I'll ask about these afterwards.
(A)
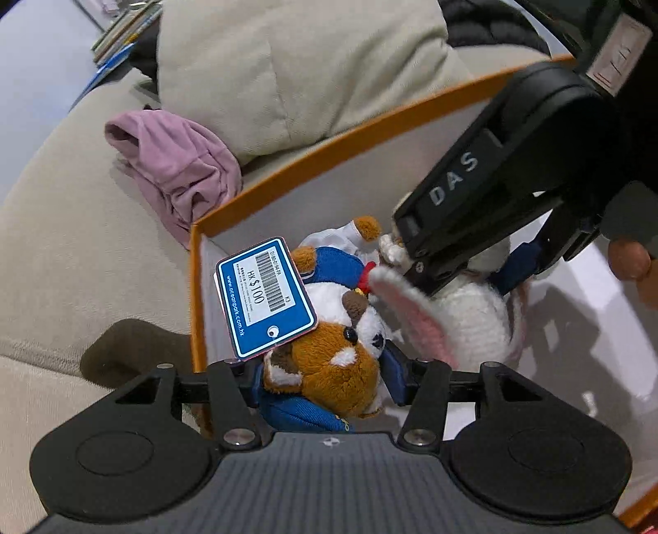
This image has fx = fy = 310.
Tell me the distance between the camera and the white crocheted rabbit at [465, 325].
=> roughly 14.6 centimeters
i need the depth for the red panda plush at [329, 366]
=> roughly 11.7 centimeters
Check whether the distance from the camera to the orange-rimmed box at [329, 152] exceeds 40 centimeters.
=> nope
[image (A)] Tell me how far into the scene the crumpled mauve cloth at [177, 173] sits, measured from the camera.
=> roughly 31.4 centimeters
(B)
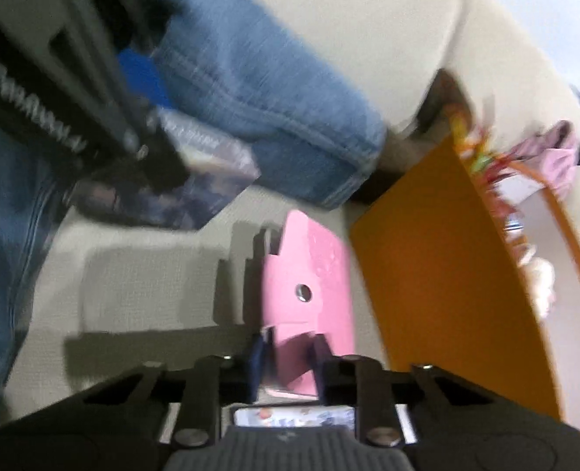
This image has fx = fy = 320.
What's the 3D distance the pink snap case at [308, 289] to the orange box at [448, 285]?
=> roughly 8.4 centimeters
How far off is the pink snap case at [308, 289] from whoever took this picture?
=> roughly 16.3 centimeters
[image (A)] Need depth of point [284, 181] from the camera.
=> roughly 17.1 centimeters
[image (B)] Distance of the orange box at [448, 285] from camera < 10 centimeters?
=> nope
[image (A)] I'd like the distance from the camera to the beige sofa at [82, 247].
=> roughly 26.4 centimeters
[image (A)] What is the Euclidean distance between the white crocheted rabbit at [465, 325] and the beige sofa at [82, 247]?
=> roughly 37.4 centimeters
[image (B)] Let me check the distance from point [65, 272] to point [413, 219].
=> roughly 21.9 centimeters
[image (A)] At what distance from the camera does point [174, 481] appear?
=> roughly 4.2 centimeters
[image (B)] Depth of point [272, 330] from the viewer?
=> roughly 13.9 centimeters
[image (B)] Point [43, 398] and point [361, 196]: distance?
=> roughly 29.0 centimeters
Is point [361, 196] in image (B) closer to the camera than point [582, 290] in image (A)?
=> nope
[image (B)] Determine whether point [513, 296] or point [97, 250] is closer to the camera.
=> point [513, 296]
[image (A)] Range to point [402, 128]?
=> roughly 16.2 centimeters
